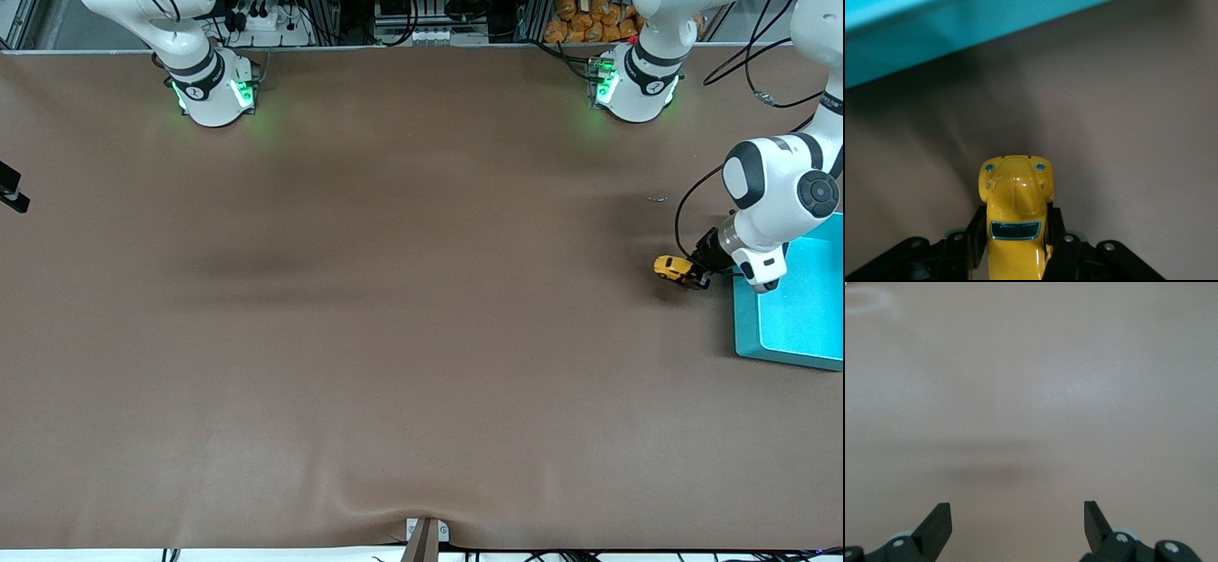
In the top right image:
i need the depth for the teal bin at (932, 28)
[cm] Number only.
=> 10.9
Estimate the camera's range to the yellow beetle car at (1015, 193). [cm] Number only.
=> 13.2
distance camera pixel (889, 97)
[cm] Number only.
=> 16.8
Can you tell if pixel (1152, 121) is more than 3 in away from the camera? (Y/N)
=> Y
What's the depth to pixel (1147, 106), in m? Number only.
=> 0.170
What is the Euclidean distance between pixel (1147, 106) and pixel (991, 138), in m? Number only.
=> 0.121
